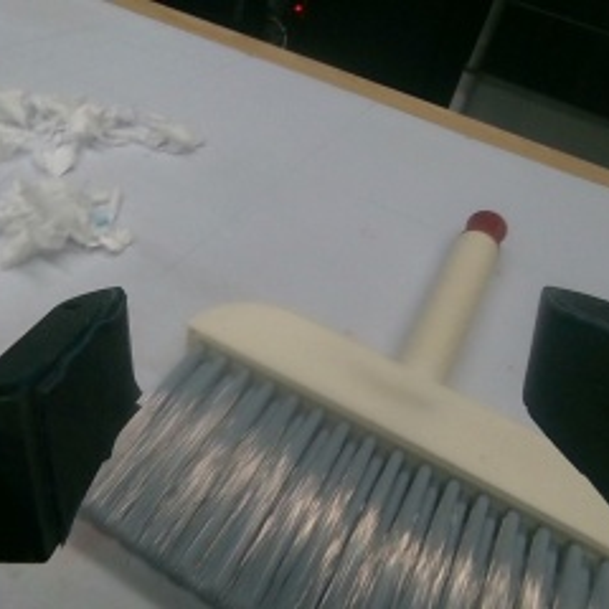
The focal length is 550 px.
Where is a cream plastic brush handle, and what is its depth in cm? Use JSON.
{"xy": [430, 353], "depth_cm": 23.6}
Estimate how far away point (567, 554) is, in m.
0.166
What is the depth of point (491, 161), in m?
0.400
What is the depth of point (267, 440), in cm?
17.7
